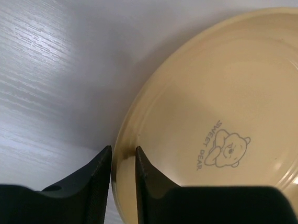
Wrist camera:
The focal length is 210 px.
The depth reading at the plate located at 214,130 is 159 millimeters.
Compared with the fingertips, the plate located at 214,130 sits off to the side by 71 millimeters to the right.
